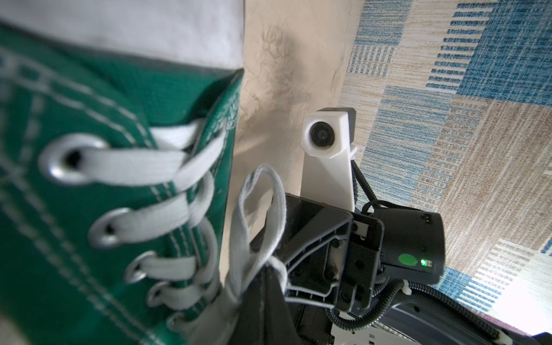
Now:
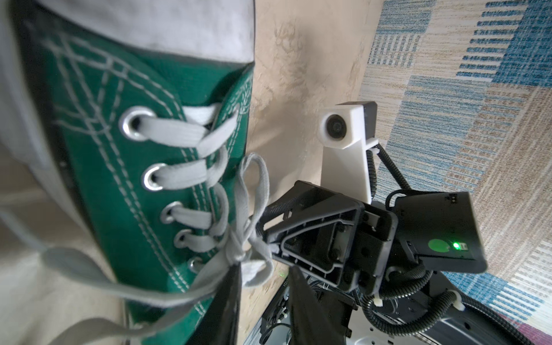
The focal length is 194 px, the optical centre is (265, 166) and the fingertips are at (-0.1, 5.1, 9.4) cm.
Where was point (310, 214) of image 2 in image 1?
[307, 237]
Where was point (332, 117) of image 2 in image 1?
[318, 124]
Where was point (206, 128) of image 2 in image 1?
[185, 152]
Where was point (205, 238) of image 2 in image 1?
[188, 289]
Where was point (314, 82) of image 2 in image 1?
[299, 89]
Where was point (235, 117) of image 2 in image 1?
[222, 135]
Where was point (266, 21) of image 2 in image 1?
[253, 23]
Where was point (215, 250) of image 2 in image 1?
[203, 302]
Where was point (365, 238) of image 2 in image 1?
[358, 250]
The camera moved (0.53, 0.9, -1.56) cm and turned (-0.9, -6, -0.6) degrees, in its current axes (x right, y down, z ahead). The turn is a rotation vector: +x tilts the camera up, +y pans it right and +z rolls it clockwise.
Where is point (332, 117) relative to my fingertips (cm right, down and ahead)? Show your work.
In image 1: (318, 124)
Lens distortion: small
With the camera's turn undone = (318, 124) rotated by (0.9, 6, 0.6) degrees = (341, 120)
Parallax in x = 341 − 332 = 9 px, too small to triangulate
Depth ≈ 16.5 cm
Right of the camera ≈ 5.7 cm
Down from the camera ≈ -3.9 cm
Offset = (right, down, depth) − fingertips = (5.7, -3.9, 16.5) − (-0.1, 5.1, 9.4) = (5.8, -9.0, 7.1) cm
Between the fingers? no
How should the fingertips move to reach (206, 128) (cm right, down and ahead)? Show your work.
In image 1: (185, 152)
Lens distortion: small
With the camera's turn undone = (185, 152) rotated by (0.9, 6, 0.6) degrees = (208, 149)
Parallax in y = 149 − 128 = 21 px
Pixels from centre = 149 − 166 = -17 px
Depth = (focal length × move down − pixels from centre × move ahead) / parallax = (194 × 0.9 − (-17) × (-1.56)) / 21 = (174.6 − 26.52) / 21 = 148.08 / 21 = 7.1 cm
Right of the camera = (x − centre x) × depth / focal length = (206 − 265) × 7.1 / 194 = -2.2 cm
Down from the camera = (y − centre y) × depth / focal length = (128 − 166) × 7.1 / 194 = -1.4 cm
Offset = (right, down, depth) − fingertips = (-2.2, -1.4, 7.1) − (-0.1, 5.1, 9.4) = (-2.1, -6.5, -2.3) cm
Between the fingers? no
